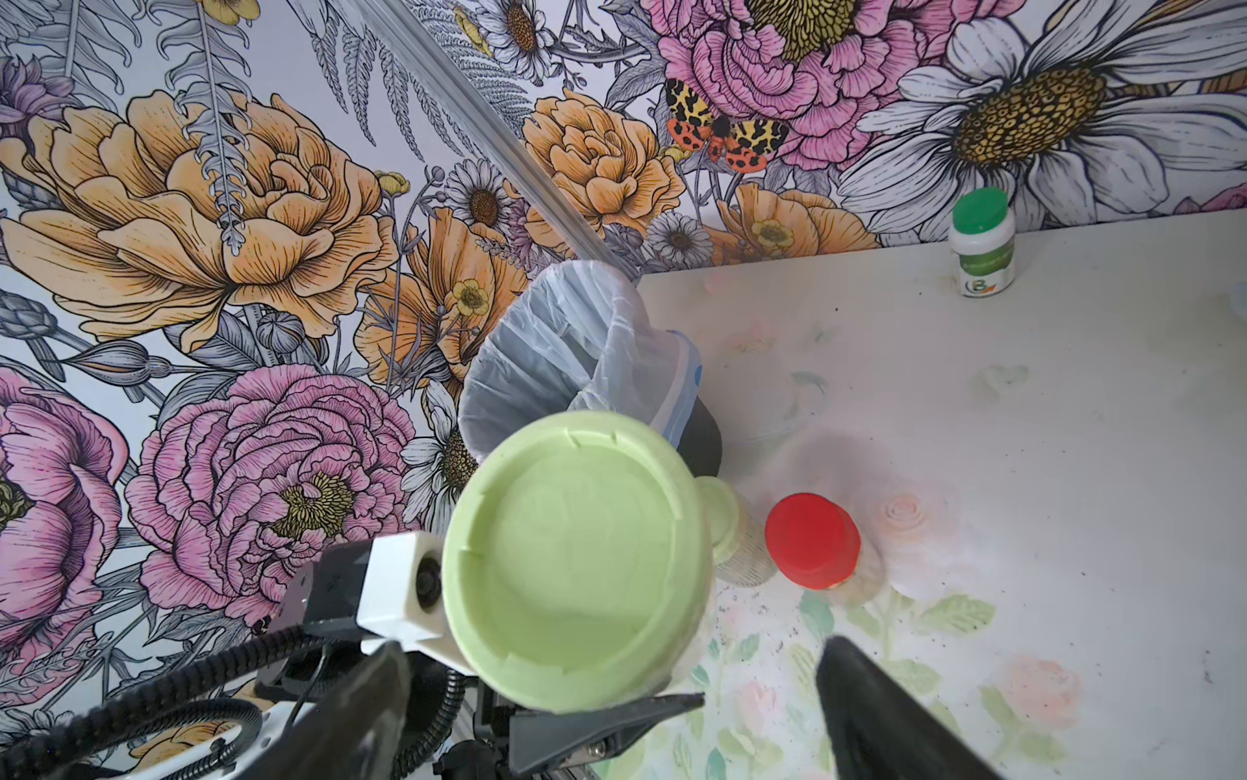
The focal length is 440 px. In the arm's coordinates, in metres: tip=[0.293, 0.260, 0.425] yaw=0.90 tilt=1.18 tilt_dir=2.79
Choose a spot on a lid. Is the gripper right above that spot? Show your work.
Lid: at (573, 559)
Spot straight below the gripper: (650, 664)
Error right in the image ≈ -0.016 m
Error up in the image ≈ 0.023 m
Image right, in the arm's axes = (cos(yaw), sin(yaw)) = (cos(0.90), sin(0.90)) = (0.622, 0.783)
Image up, in the arm's axes = (-sin(yaw), cos(yaw)) = (-0.783, 0.622)
Move = error right × image right + error up × image up = -0.016 × (0.622, 0.783) + 0.023 × (-0.783, 0.622) = (-0.028, 0.002) m
New position = tip + move = (0.293, 0.260) + (-0.028, 0.002) = (0.265, 0.262) m
Distance to move = √((-0.028)² + 0.002²) = 0.028 m
Lined up (within 0.02 m)? 0.028 ≥ 0.02, so no
